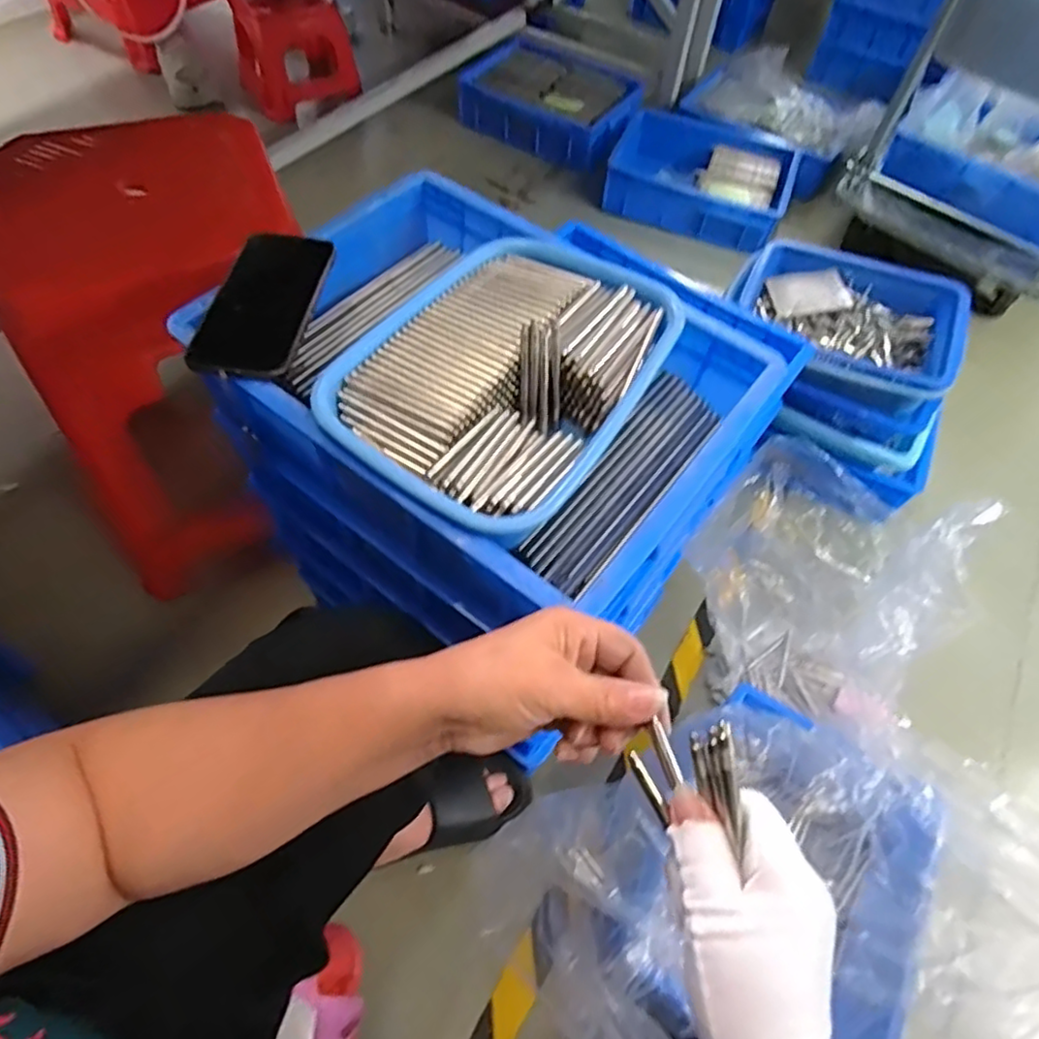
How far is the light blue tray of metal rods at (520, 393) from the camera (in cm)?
51.4
